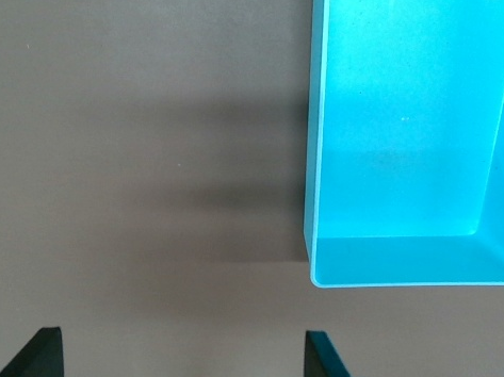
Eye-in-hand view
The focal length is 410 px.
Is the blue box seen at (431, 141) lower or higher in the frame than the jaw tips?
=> Higher.
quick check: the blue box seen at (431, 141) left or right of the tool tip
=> Right.
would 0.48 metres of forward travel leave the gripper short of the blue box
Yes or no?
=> No.
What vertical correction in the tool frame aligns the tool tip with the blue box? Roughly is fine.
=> 0.08 metres up.
